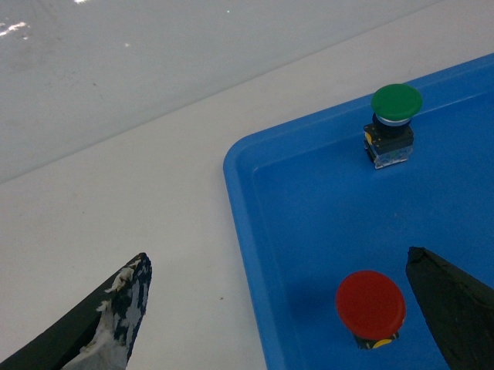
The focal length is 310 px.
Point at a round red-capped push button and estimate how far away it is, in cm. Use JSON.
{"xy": [371, 308], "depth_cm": 17.2}
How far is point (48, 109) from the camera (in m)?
0.41
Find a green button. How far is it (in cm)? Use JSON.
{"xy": [395, 102], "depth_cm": 24.8}
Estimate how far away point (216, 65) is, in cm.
42.7
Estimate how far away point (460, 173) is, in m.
0.28
